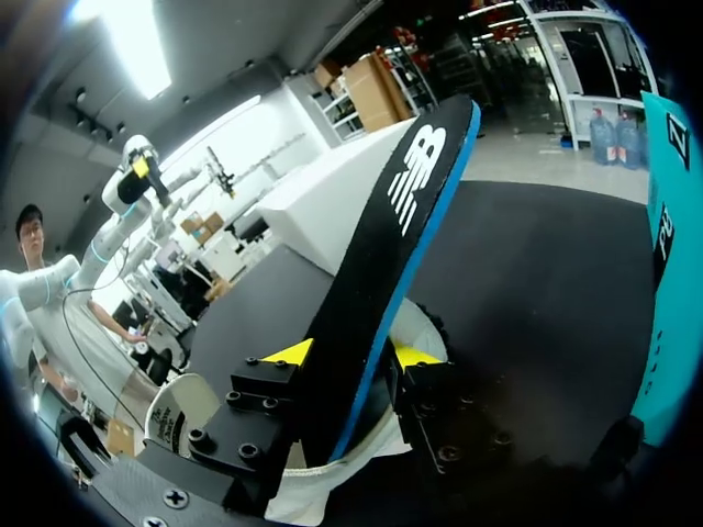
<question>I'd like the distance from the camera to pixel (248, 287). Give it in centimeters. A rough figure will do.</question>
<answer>56 centimeters</answer>
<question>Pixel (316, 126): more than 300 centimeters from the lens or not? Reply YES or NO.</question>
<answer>YES</answer>
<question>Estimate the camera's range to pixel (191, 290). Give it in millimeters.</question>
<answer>3381 millimeters</answer>
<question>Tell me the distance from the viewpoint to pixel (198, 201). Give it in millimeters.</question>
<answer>3540 millimeters</answer>
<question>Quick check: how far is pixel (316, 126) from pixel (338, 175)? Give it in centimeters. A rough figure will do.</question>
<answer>492 centimeters</answer>
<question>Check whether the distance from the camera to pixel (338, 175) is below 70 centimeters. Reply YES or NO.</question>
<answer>YES</answer>
